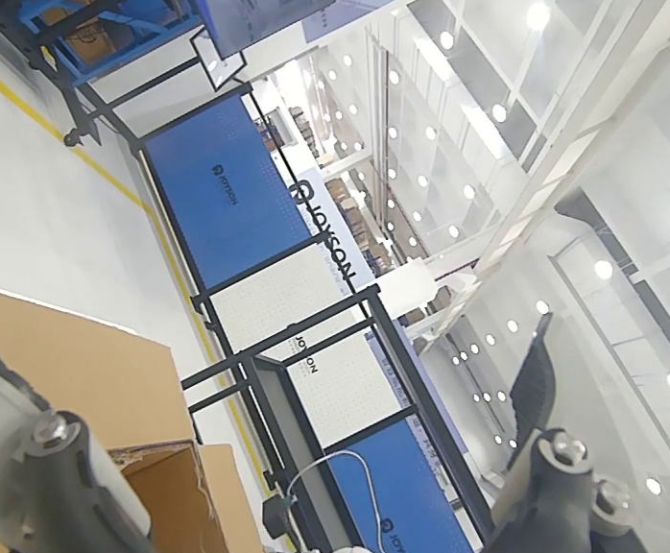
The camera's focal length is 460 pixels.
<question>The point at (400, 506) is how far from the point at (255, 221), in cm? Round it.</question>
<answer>226 cm.</answer>
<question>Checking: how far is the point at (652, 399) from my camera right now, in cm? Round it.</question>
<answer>526 cm.</answer>
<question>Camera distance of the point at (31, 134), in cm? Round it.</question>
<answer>222 cm.</answer>
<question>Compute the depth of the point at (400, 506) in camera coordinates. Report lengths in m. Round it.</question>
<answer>2.91 m.</answer>
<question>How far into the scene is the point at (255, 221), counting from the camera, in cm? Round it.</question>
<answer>353 cm.</answer>
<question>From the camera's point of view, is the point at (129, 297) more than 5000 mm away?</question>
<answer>Nope.</answer>
